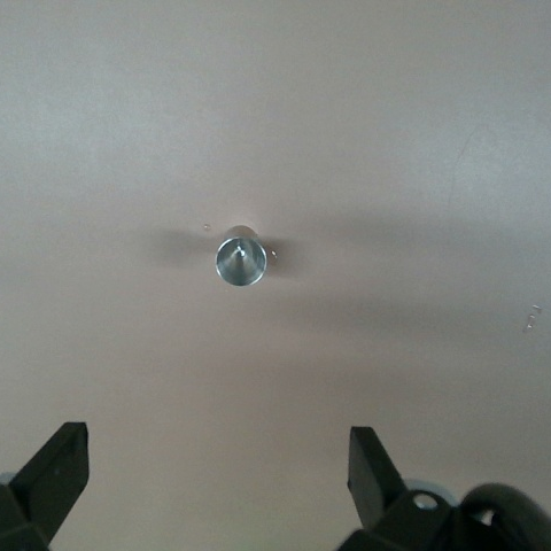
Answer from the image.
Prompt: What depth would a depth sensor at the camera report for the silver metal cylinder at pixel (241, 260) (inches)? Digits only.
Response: 16.9

